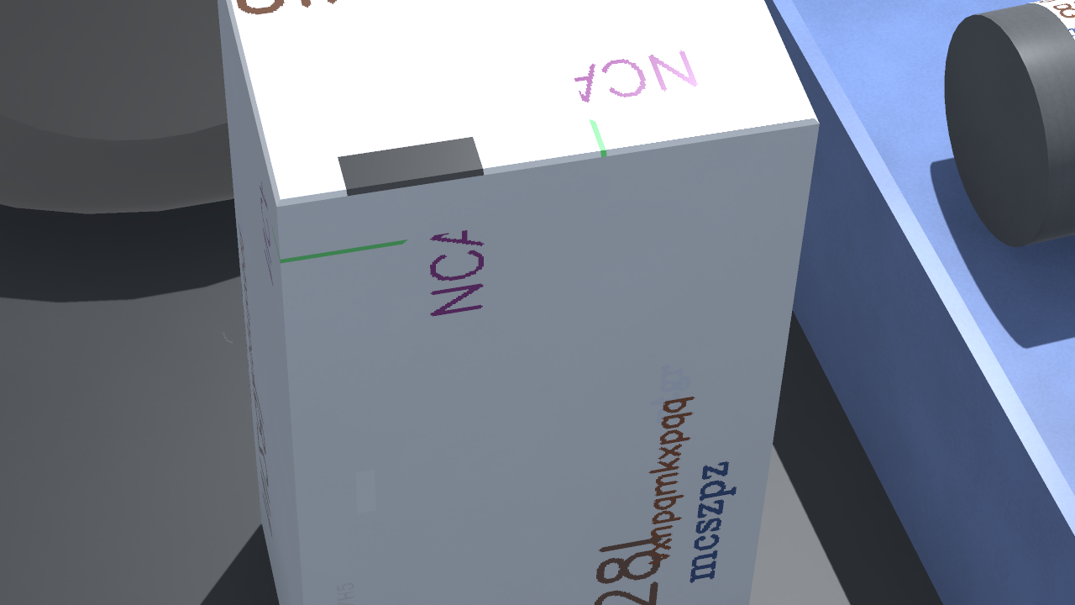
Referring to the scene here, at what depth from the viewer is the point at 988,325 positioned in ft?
2.153

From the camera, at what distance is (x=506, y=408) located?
0.494 meters

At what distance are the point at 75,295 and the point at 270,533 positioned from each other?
106 millimetres

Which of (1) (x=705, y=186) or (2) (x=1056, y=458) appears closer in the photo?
(1) (x=705, y=186)

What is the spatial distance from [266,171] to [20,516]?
0.194 metres

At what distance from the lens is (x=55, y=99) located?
700mm

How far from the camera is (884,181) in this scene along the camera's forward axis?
58.8 centimetres

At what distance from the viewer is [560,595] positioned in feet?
1.781

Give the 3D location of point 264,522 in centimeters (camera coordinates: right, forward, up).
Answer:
(-6.2, 60.0, -5.0)

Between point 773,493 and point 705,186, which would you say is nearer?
point 705,186

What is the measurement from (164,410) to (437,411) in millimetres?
162

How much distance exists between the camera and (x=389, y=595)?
52.9 centimetres

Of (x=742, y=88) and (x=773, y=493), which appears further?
(x=773, y=493)

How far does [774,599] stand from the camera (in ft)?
1.976

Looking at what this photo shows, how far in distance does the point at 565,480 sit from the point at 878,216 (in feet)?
0.382

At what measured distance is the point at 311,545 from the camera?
51.0cm

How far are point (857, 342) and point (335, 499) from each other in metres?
0.167

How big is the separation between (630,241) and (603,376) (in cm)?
3.6

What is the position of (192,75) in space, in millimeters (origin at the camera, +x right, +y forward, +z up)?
(-93, 708, 61)

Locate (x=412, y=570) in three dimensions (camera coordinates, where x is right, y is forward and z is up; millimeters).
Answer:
(-25, 524, -53)

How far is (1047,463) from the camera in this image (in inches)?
21.05
